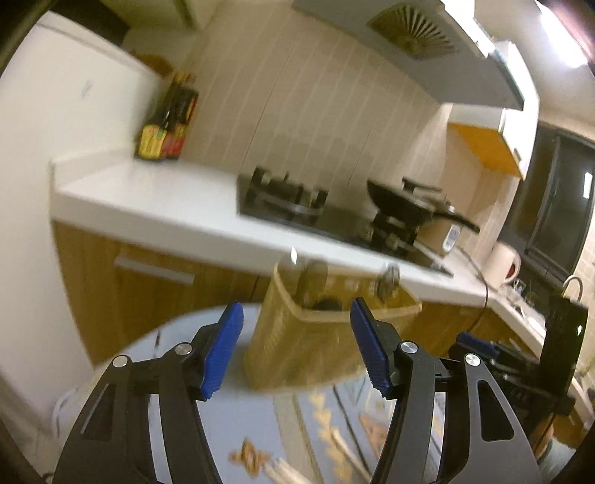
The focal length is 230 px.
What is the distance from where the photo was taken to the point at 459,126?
0.87 m

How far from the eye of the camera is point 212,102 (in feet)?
2.19

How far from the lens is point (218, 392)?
0.683 ft

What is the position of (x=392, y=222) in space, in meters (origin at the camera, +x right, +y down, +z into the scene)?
(0.336, -0.087, 0.755)

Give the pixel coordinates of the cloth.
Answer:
(346, 443)

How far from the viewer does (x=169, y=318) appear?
0.36 metres

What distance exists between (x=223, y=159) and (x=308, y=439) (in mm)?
852

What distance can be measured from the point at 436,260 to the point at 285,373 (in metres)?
0.74

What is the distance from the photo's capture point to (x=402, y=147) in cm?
93.0

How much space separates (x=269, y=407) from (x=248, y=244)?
8.60 inches

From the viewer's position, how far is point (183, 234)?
0.947ft

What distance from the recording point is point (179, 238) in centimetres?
29.0

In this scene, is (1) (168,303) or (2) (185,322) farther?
(1) (168,303)

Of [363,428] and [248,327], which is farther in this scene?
[248,327]

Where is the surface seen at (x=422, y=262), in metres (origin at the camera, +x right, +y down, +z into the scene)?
(0.384, 0.047, 0.628)

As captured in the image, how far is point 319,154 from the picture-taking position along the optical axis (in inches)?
34.04

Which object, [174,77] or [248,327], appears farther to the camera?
[174,77]

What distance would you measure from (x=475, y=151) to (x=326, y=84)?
40.93 inches
